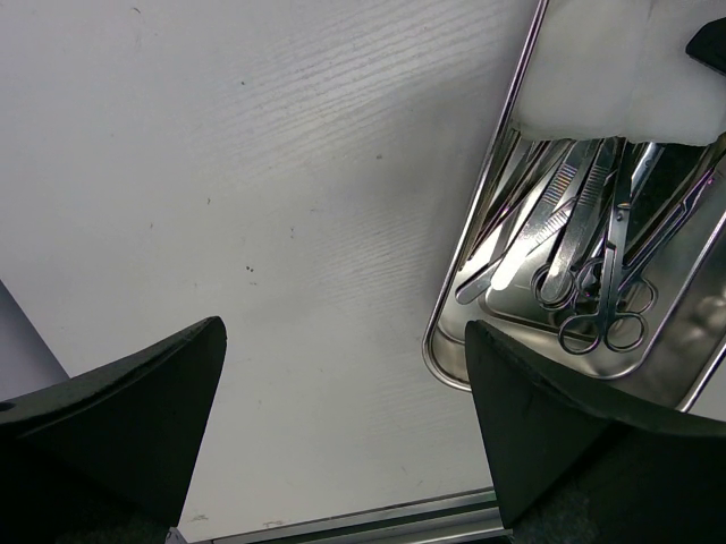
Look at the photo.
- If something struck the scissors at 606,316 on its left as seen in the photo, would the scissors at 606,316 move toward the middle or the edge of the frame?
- The edge.
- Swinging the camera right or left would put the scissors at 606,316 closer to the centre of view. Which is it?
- Right.
